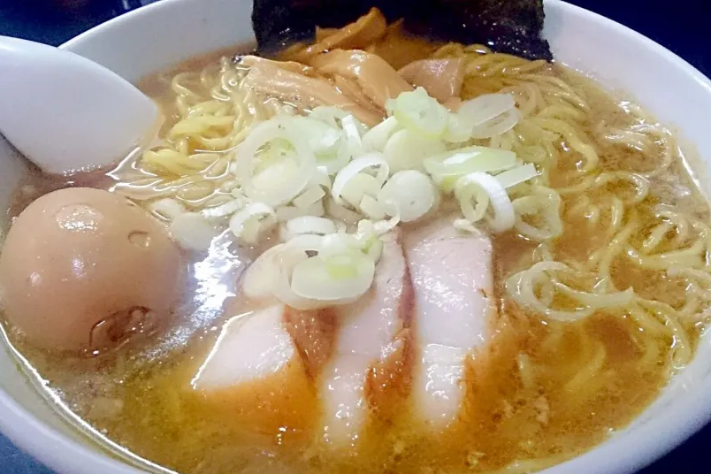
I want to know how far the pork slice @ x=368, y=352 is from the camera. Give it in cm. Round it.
Approx. 21 cm

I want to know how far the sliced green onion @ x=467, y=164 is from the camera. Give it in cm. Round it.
Approx. 24 cm

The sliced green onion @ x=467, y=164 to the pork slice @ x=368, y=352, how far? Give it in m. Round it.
Approx. 0.06 m

